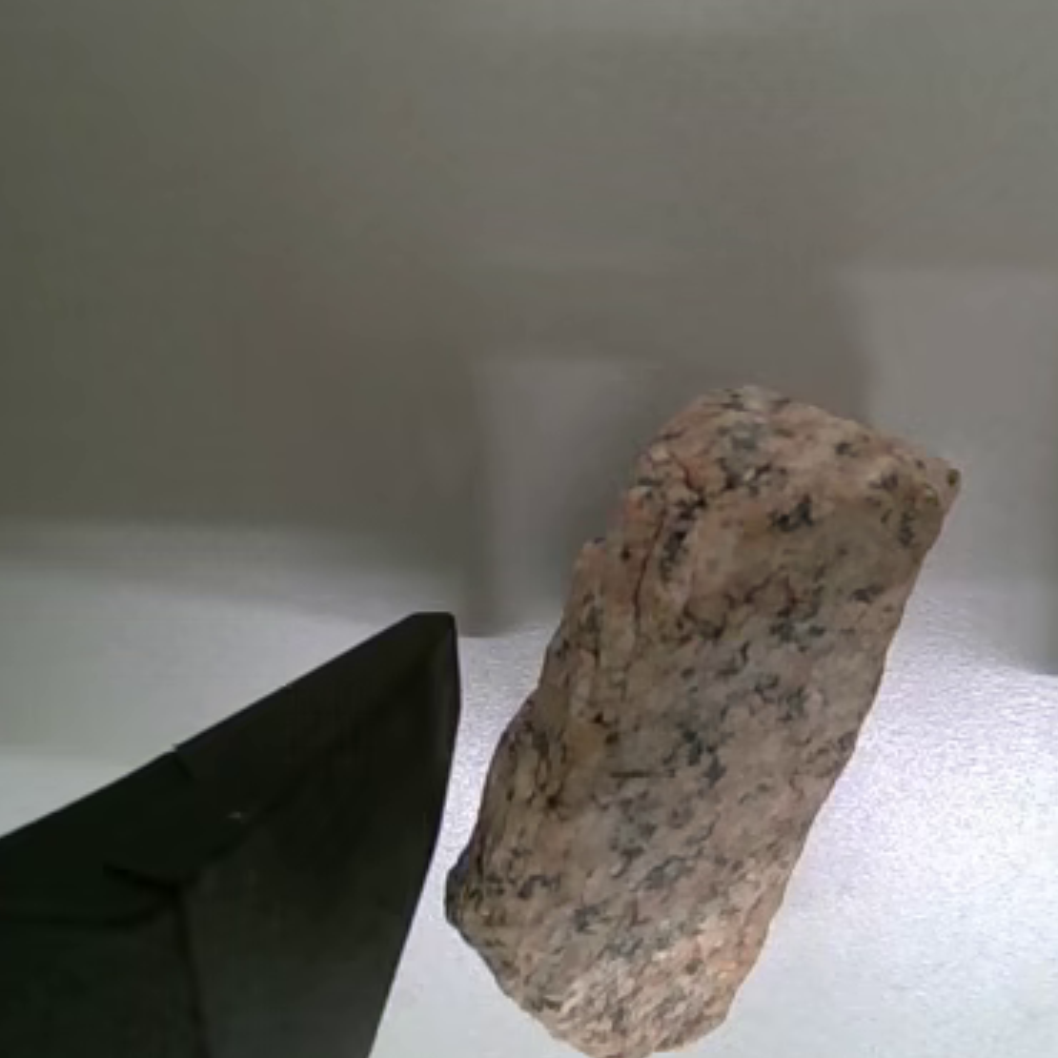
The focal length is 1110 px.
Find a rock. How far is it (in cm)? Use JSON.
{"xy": [667, 764], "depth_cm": 8.2}
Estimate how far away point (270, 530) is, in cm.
11.1
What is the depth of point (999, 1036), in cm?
12.8
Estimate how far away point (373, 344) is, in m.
0.105
